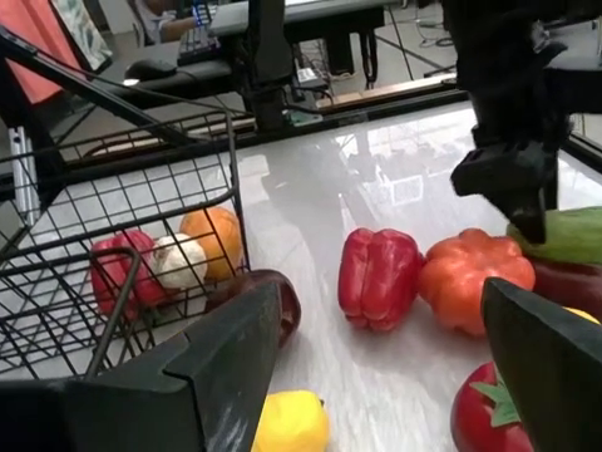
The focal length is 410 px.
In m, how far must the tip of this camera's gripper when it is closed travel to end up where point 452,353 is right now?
0.227

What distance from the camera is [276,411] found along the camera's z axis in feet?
0.798

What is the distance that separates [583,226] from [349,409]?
9.73 inches

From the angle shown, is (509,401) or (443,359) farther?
(443,359)

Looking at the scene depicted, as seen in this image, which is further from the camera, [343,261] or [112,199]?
[112,199]

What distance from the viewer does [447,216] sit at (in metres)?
0.446

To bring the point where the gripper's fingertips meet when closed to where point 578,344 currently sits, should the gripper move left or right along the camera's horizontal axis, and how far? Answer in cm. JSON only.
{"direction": "right", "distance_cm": 2.4}

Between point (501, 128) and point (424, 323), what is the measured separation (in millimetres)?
166

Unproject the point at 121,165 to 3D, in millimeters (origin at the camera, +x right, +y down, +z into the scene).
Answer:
(-298, -102, 718)

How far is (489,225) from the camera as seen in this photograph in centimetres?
41.7

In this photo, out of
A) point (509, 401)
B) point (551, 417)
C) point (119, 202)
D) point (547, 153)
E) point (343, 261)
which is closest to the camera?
point (551, 417)

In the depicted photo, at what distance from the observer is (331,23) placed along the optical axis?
1.076 m

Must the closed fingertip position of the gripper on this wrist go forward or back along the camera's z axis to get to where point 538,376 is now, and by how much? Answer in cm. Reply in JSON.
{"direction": "back", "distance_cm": 3.3}

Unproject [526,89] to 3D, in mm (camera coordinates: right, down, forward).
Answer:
(163, -99, 279)

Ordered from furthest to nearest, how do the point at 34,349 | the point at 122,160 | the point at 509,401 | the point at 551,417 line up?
the point at 122,160
the point at 34,349
the point at 509,401
the point at 551,417

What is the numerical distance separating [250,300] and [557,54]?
307mm

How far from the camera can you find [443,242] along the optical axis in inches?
12.19

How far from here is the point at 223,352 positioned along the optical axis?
72 mm

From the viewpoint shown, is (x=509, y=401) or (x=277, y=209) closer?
(x=509, y=401)

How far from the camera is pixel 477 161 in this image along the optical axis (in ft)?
0.871

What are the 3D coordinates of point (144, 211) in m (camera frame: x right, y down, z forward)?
(-0.216, -0.020, 0.596)

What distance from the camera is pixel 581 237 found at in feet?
1.055

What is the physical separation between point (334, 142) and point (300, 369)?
1.463ft

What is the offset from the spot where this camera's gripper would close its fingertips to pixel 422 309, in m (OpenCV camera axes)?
(0.082, 0.052, 0.234)

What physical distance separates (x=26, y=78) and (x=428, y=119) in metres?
0.650

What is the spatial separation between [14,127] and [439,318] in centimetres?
70.6

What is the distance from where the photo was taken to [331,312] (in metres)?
0.363
